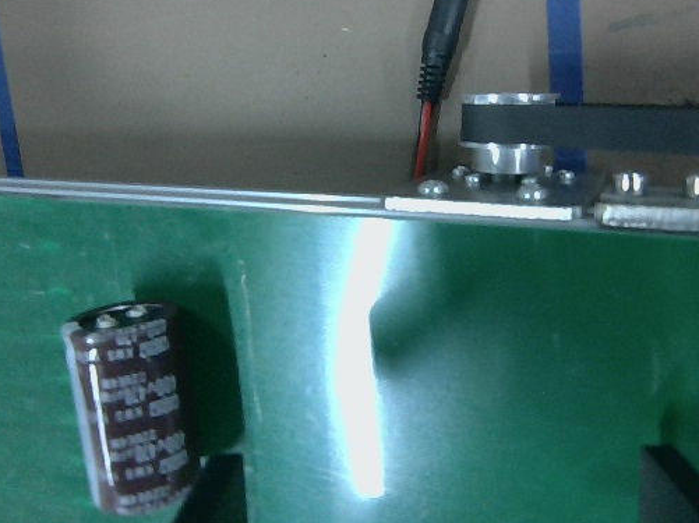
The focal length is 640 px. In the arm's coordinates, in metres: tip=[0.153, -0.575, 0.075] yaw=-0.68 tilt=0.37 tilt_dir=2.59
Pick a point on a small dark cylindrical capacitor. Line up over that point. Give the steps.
Small dark cylindrical capacitor: at (124, 346)
Where the gripper would land: (444, 452)
Gap right in the image: about -0.081 m
Gap up in the image: about 0.026 m
Image right, in the arm's axes = (cos(yaw), sin(yaw)) = (cos(-0.68), sin(-0.68)) = (0.778, -0.629)
Image up, in the arm's axes = (-sin(yaw), cos(yaw)) = (0.629, 0.778)
Move = gap right * image right + gap up * image up = -0.081 * (0.778, -0.629) + 0.026 * (0.629, 0.778) = (-0.047, 0.071) m
New position = tip + move = (0.153, -0.575) + (-0.047, 0.071) = (0.106, -0.504) m
Length of the move = sqrt((-0.047)^2 + 0.071^2) = 0.085 m
Lined up before moving (within 0.02 m)? 0.085 >= 0.02, so no
